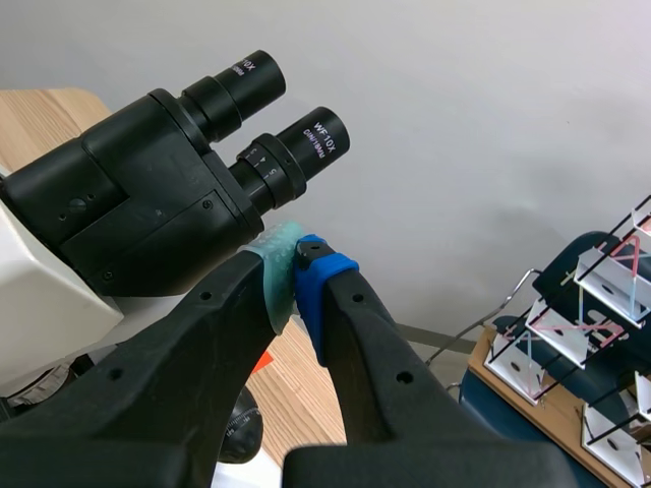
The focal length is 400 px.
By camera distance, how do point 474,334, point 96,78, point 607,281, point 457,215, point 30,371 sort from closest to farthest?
point 30,371 < point 607,281 < point 96,78 < point 457,215 < point 474,334

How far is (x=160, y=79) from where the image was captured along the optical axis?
3.286 feet

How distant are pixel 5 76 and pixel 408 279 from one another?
4.258 feet

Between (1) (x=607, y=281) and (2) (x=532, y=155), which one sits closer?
(1) (x=607, y=281)

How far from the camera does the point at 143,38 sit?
947mm

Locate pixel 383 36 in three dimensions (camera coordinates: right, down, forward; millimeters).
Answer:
(119, -473, 907)

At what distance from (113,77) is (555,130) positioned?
1.14 metres

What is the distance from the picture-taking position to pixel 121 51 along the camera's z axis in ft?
3.18

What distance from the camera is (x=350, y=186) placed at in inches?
45.85

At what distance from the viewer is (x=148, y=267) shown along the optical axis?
0.531 feet

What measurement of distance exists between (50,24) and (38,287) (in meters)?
1.14

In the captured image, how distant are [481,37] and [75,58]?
98.7cm

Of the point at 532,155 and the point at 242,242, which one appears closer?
the point at 242,242

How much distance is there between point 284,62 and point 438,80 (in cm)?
37.7

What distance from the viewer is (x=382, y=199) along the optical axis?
1.18 m

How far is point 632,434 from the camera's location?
3.309ft

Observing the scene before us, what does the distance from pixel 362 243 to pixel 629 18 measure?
0.85 m

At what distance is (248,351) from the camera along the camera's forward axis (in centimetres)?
10.3

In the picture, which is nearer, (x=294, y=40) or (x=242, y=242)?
(x=242, y=242)

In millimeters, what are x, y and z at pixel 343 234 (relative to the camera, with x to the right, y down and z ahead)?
(36, -24, 1271)

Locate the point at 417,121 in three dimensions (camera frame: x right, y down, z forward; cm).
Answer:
(22.1, -31.2, 102.9)

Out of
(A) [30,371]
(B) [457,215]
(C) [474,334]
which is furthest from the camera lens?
(C) [474,334]

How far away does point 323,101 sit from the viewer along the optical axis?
1.01m
